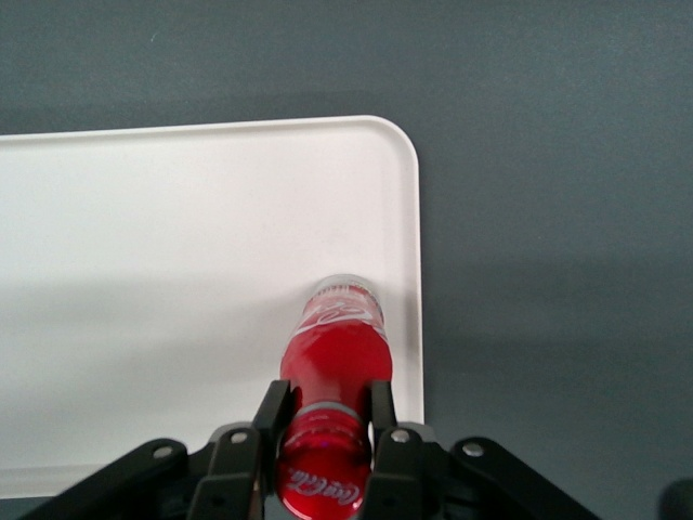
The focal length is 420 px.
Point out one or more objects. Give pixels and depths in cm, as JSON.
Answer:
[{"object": "pale tray", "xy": [162, 238], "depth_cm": 28.5}, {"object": "coke bottle", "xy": [334, 345], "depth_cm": 16.5}]

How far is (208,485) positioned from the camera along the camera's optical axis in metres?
0.084

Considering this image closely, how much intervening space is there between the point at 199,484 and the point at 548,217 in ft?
0.863

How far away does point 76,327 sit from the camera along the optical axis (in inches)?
11.81

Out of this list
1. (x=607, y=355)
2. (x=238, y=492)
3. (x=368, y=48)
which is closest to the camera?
(x=238, y=492)

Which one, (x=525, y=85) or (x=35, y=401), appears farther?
(x=35, y=401)

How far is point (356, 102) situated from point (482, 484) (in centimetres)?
23.3

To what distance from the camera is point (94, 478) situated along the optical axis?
0.312 ft

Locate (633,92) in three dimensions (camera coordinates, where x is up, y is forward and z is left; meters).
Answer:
(0.107, 0.264, -0.181)

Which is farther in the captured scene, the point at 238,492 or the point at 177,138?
the point at 177,138

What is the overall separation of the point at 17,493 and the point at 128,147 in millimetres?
285

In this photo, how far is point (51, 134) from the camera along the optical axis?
267mm

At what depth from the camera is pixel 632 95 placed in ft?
0.867

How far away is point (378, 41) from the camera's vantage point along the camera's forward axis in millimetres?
260

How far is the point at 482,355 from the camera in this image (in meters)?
0.295

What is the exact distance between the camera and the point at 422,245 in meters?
0.283

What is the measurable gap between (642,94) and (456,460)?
0.277 meters

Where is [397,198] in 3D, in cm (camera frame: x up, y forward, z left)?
(4.1, 27.5, -3.1)
